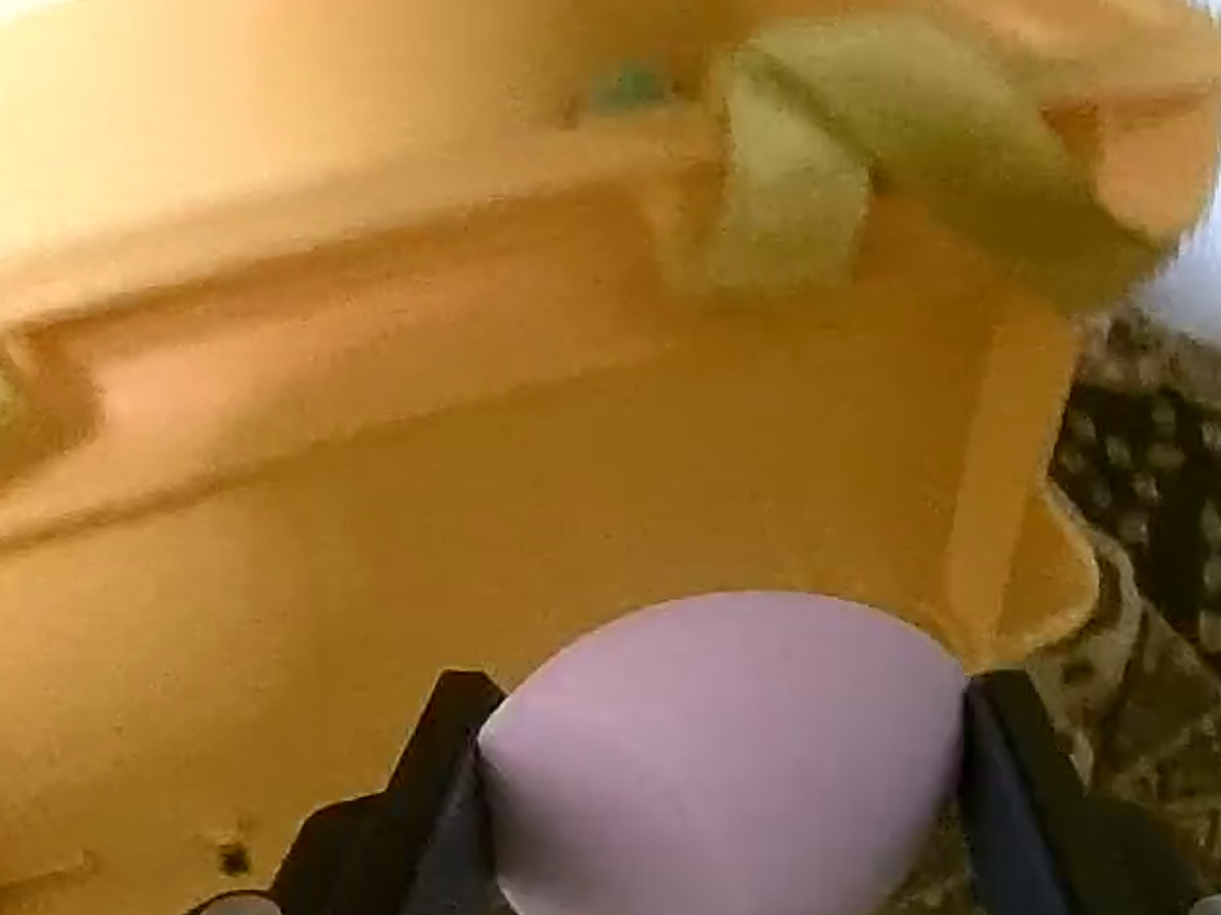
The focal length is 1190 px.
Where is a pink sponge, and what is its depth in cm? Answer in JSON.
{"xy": [718, 797], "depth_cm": 9.6}
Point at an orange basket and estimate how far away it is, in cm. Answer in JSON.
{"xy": [283, 420], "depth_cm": 14.1}
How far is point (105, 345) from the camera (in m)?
0.127
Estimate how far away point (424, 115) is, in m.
0.301
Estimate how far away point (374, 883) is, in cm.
8.1
